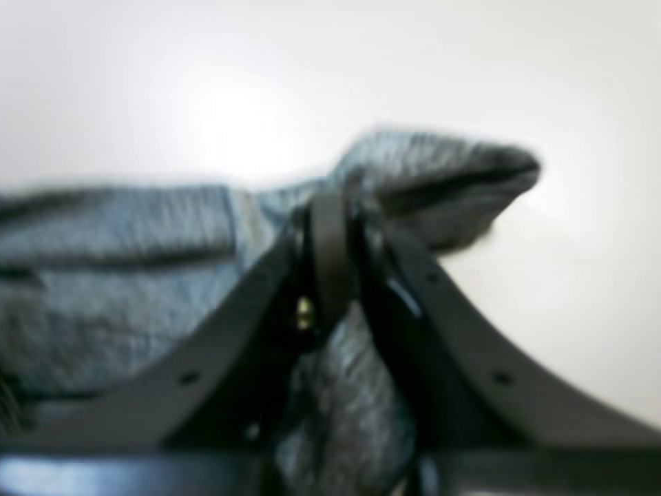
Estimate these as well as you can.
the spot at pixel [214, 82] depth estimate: 19.7 cm
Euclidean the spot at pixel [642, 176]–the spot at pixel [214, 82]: 20.0 cm
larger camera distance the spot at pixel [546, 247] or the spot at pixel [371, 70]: the spot at pixel [371, 70]
